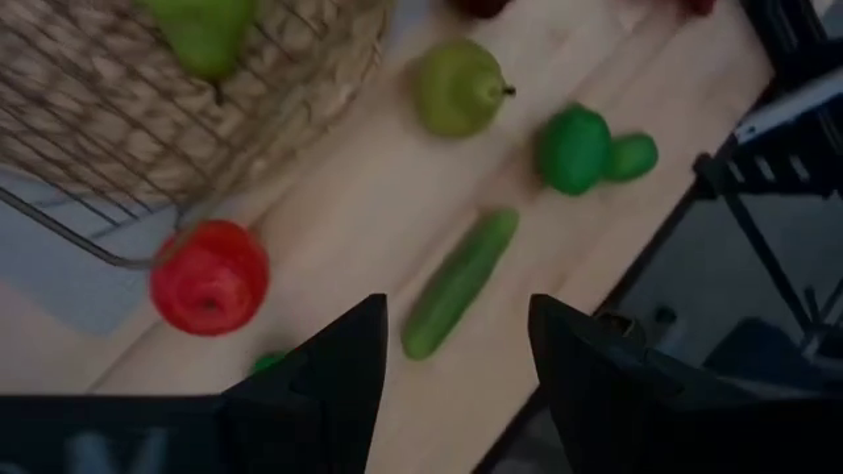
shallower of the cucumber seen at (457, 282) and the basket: The basket
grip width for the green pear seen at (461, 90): 7.9 cm
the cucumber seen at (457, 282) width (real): 4.4 cm
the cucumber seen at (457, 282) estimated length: 16.7 cm
